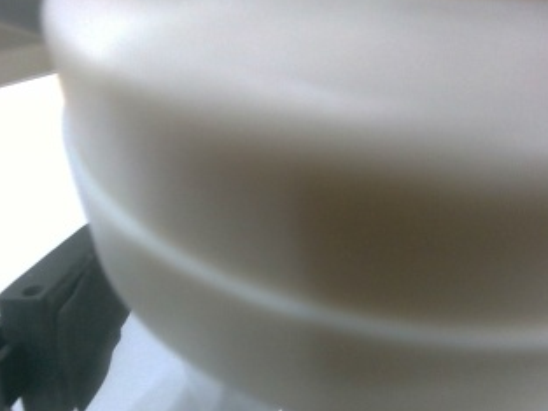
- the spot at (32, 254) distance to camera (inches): 6.0
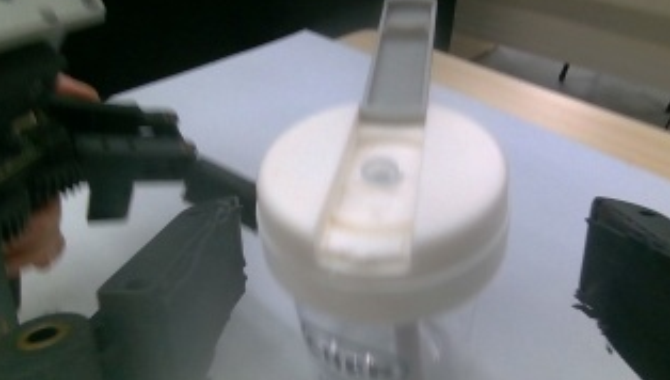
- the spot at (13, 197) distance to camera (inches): 6.5
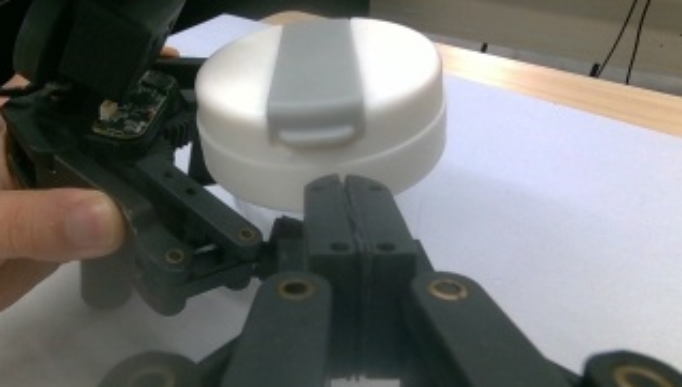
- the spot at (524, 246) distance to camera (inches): 9.4
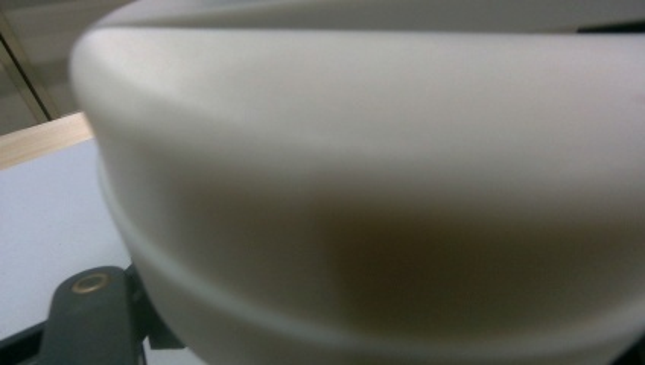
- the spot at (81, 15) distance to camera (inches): 42.3
